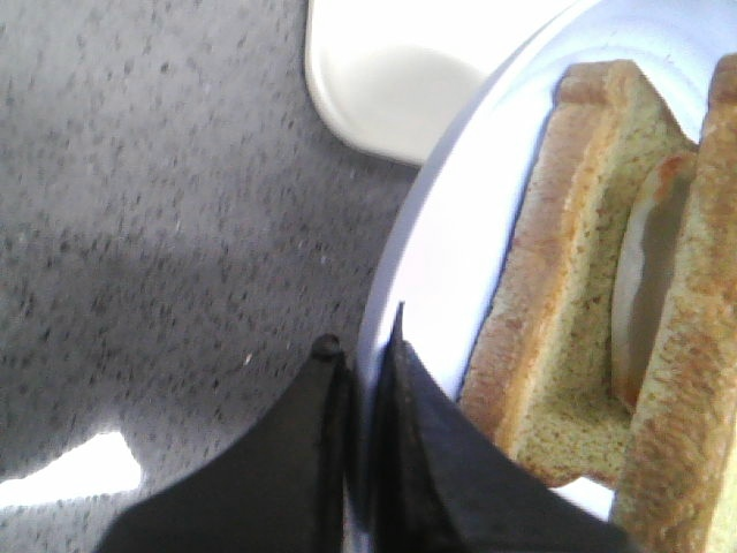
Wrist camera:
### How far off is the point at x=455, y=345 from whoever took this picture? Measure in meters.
0.151 m

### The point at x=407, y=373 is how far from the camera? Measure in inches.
3.9 in

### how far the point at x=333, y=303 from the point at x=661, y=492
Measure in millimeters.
149 mm

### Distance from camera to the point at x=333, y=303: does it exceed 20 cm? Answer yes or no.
yes

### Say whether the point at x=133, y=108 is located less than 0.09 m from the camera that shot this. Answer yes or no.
no

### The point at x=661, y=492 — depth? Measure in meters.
0.116 m

